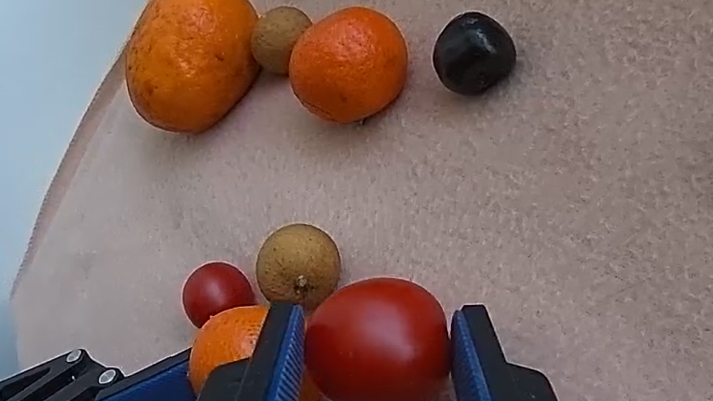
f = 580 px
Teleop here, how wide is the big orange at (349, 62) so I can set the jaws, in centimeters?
4.1 cm

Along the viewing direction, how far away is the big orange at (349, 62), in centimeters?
18.0 cm

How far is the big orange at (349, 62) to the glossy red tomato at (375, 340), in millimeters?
95 mm

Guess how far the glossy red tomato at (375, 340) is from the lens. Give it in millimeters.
117 mm

